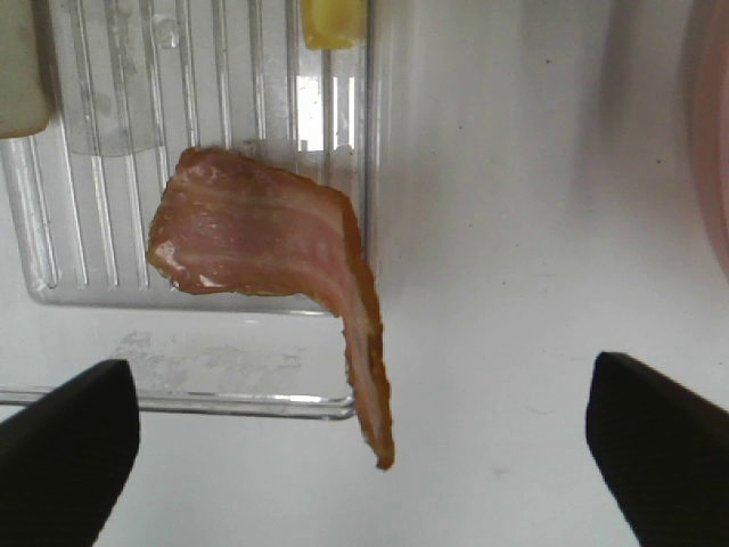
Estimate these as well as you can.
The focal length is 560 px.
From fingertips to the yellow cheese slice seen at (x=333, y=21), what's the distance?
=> I'd put it at 0.099 m.
